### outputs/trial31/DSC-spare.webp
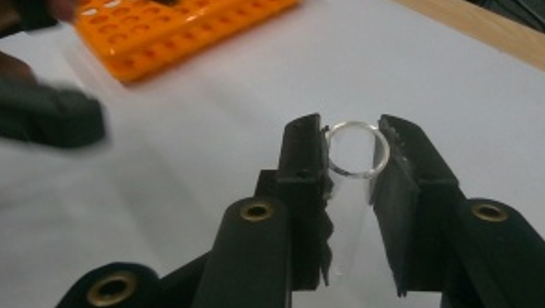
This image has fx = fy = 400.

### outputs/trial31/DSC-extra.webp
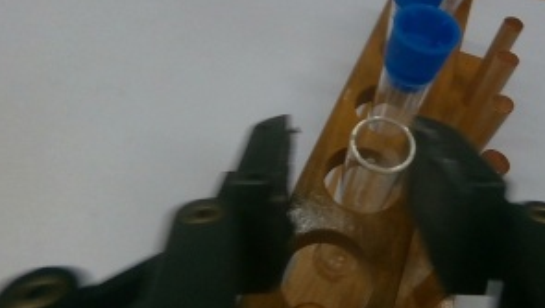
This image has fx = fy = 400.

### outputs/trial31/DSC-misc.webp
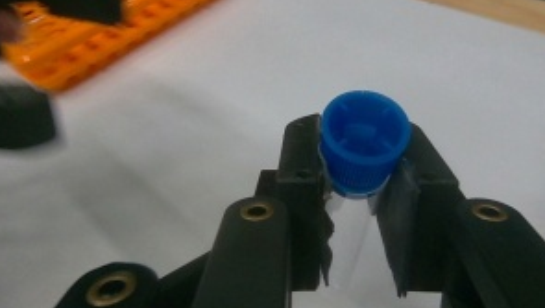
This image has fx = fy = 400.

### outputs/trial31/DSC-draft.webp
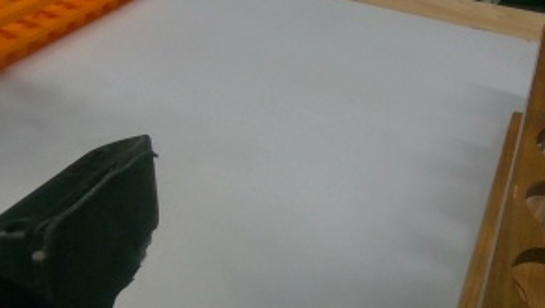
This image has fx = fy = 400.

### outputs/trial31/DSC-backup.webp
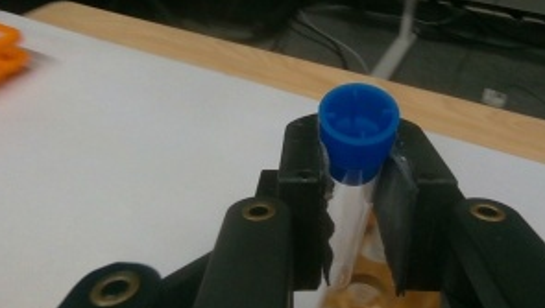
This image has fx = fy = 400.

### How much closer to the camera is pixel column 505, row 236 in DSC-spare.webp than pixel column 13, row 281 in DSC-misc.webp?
205 millimetres

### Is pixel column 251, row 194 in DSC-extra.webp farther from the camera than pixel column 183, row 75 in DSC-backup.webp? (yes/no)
No

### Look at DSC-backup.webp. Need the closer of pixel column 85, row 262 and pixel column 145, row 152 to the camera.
Pixel column 85, row 262

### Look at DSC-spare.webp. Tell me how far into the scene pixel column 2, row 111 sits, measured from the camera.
127 millimetres

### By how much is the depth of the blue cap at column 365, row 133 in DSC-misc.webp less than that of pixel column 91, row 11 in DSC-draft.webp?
360 millimetres

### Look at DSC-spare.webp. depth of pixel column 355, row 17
452 millimetres

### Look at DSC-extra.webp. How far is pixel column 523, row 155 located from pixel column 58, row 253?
247 millimetres

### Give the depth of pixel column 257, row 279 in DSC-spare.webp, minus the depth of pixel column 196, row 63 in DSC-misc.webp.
-330 millimetres

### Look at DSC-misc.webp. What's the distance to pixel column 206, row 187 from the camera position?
287 millimetres

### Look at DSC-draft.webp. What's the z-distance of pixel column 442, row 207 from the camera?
229 millimetres

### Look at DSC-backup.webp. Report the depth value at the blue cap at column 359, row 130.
75 millimetres

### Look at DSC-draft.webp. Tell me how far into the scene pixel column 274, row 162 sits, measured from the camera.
271 millimetres

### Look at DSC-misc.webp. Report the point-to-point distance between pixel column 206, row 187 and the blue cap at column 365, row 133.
213 millimetres

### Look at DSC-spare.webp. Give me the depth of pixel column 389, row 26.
433 millimetres

